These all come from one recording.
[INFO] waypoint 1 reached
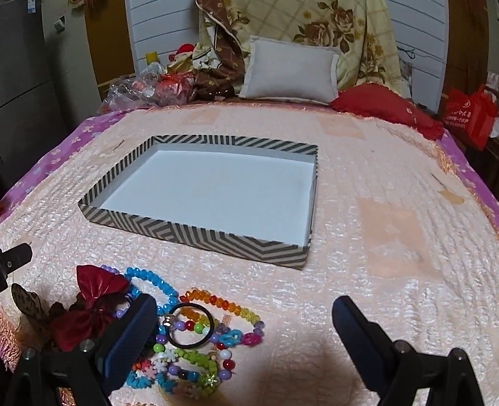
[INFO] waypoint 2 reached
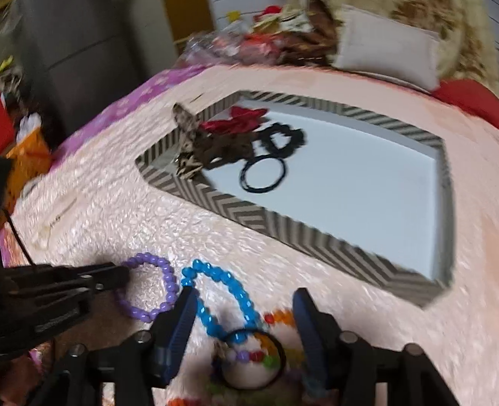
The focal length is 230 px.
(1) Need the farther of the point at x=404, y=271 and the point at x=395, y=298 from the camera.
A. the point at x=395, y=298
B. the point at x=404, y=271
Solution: A. the point at x=395, y=298
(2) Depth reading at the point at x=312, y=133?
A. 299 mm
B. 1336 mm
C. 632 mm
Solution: A. 299 mm
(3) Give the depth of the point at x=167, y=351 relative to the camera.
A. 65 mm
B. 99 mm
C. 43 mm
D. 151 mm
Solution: A. 65 mm
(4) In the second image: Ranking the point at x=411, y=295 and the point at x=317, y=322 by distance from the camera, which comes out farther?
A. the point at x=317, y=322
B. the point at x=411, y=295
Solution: B. the point at x=411, y=295
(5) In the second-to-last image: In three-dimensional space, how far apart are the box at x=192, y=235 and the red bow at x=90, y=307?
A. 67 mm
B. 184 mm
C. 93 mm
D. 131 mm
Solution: D. 131 mm
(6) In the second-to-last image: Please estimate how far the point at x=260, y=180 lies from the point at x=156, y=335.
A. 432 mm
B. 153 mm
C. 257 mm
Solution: C. 257 mm
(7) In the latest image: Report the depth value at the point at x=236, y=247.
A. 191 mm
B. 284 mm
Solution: A. 191 mm
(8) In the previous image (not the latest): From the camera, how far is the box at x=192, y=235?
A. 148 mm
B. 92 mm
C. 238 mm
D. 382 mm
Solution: C. 238 mm
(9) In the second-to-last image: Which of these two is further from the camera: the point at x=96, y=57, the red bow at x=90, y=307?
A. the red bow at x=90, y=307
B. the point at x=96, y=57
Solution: B. the point at x=96, y=57
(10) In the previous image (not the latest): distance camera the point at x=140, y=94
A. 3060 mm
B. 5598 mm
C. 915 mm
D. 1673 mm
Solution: C. 915 mm
